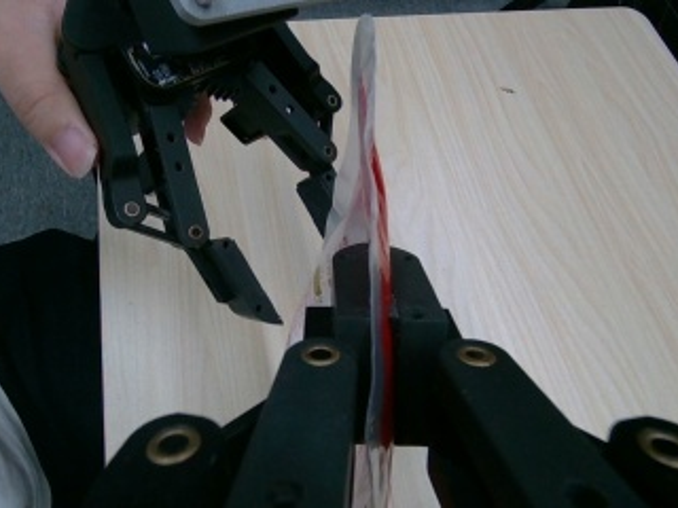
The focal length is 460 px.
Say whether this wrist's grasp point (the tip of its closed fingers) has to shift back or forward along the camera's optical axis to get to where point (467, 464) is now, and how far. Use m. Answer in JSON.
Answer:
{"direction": "back", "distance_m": 0.047}

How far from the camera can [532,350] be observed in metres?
0.343

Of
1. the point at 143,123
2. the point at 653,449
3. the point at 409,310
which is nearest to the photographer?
the point at 653,449

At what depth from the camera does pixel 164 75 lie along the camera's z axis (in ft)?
0.492

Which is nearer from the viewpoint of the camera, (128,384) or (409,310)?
(409,310)

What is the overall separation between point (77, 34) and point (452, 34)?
42.0 centimetres

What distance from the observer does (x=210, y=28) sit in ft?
0.502

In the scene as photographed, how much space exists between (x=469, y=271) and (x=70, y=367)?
0.329m

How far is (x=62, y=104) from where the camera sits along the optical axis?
0.480ft

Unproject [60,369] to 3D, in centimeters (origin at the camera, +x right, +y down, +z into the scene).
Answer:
(-22.4, 9.3, 36.3)

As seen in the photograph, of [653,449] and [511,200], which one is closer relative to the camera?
[653,449]

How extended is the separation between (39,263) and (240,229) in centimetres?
19.9

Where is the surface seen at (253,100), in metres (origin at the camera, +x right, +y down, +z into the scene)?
(-0.034, -0.061, 0.182)

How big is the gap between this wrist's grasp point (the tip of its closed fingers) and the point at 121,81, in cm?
10.9

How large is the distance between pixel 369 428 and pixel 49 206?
113.5cm

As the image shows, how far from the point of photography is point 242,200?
36.3 cm

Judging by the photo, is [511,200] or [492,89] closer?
[511,200]

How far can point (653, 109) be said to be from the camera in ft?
1.534

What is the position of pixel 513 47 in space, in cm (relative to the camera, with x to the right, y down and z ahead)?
(18.1, -21.4, 47.7)

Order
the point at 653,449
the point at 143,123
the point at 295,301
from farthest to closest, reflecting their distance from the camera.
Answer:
the point at 295,301
the point at 143,123
the point at 653,449

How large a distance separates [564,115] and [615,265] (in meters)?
0.158

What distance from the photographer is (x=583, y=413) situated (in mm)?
328

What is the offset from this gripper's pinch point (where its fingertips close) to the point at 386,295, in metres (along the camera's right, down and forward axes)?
(0.002, -0.001, -0.024)

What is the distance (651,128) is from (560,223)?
0.548 feet

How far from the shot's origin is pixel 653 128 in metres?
0.456

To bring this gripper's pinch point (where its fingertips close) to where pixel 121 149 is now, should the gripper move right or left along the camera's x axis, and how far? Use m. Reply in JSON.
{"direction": "left", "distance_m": 0.078}

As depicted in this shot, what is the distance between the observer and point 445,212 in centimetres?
38.3
